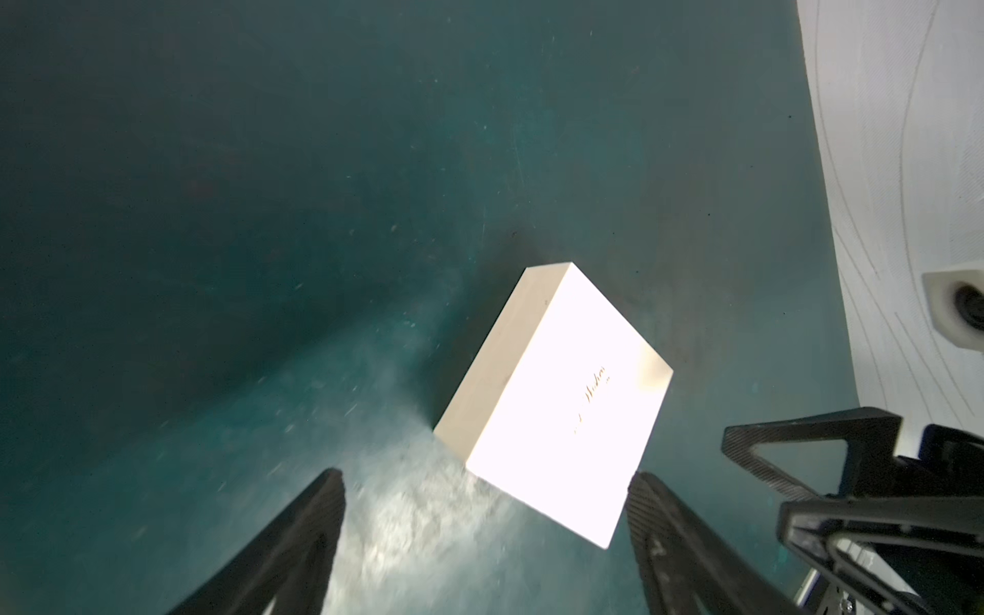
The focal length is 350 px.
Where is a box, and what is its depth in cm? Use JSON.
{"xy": [548, 419], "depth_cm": 14.6}
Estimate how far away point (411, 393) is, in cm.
15.3
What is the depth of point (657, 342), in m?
0.235
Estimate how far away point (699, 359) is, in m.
0.259
